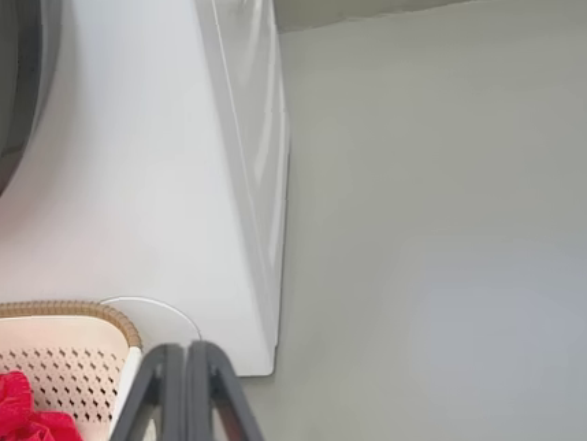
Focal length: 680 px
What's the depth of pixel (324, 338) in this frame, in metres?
0.698 meters.

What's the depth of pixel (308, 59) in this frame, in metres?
1.209 meters.

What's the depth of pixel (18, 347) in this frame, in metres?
0.579 meters.

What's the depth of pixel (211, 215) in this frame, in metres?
0.508 meters.

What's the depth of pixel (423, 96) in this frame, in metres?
1.054 meters.

